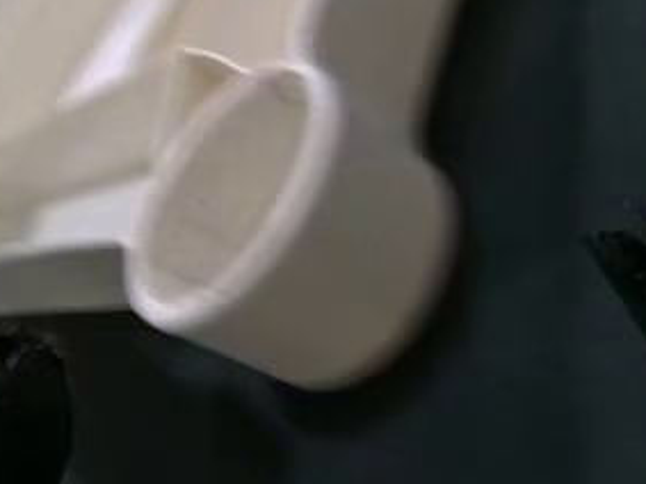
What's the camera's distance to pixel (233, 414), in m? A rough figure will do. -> 0.23
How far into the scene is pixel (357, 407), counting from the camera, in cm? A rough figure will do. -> 21
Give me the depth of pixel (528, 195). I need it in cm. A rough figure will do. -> 21
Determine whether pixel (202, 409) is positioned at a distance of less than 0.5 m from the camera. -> yes
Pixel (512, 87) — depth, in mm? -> 223
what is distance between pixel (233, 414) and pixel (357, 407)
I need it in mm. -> 40
